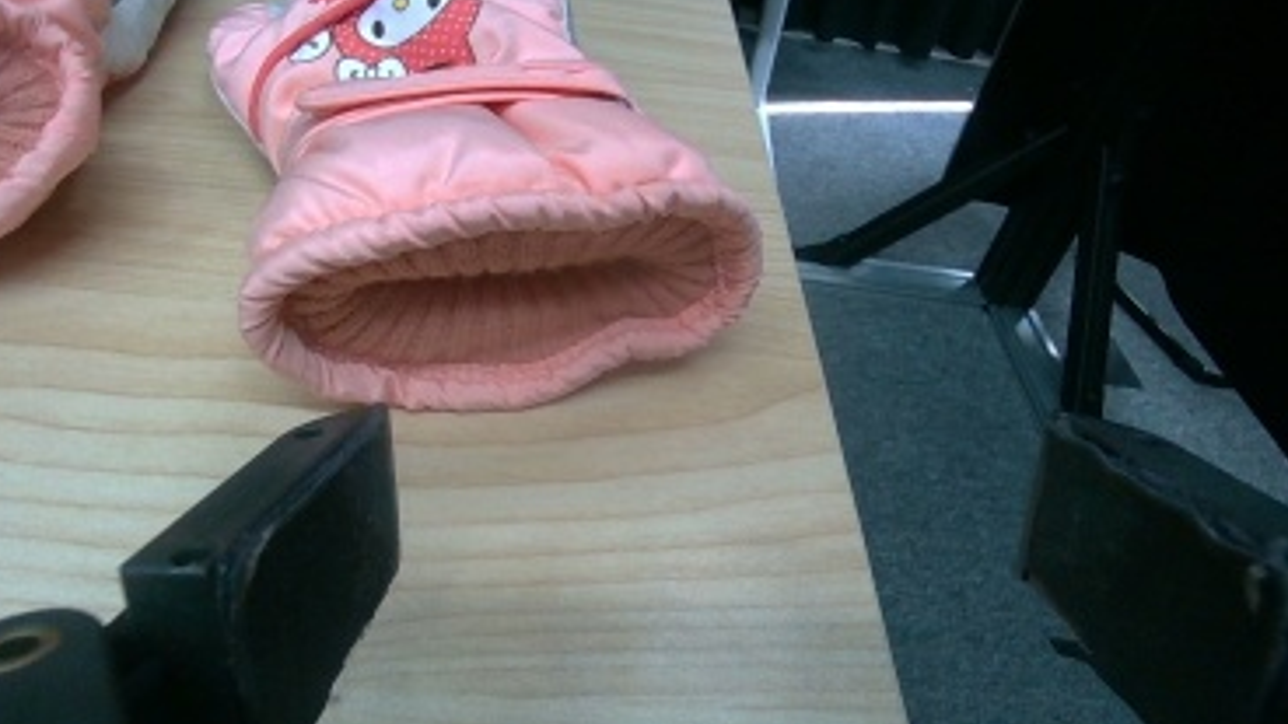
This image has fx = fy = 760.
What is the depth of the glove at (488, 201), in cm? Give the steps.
Physical size ~ 8.4 cm
Edges: (267, 201), (740, 201)
Apparent size = 740 - 267 = 473 px
Distance from the camera = focal length * physical size / apparent size = 760 * 8.4 / 473 = 13.5 cm
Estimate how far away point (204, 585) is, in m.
0.060
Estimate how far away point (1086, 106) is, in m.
1.063
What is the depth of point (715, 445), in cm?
16.2
